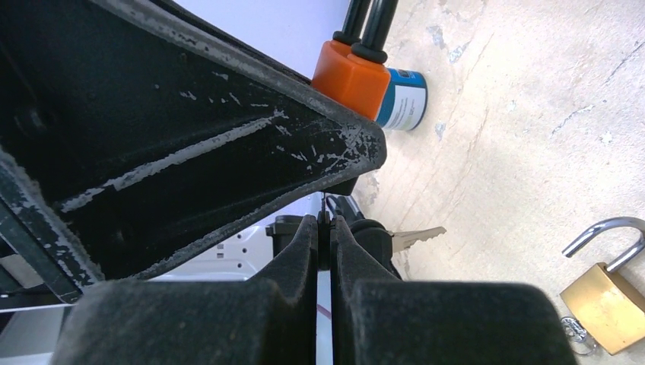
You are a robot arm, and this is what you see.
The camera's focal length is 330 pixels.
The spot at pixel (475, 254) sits 278 mm from the camera.
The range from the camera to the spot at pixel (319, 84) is 104 mm.
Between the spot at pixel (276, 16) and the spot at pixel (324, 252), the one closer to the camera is the spot at pixel (324, 252).
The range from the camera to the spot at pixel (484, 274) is 268 mm.
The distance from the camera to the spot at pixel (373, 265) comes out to 90 mm.
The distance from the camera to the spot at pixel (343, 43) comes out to 107 mm.
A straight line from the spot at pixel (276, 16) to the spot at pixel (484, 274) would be 521 mm long.
